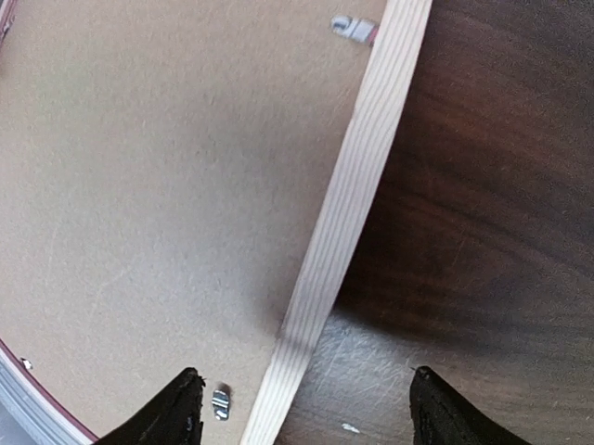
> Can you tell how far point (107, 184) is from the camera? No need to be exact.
The depth is 13 cm.
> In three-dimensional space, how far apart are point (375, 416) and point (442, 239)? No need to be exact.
Best guess: 9 cm.
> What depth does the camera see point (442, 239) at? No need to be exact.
11 cm from the camera.
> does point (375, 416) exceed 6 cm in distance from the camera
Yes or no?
yes
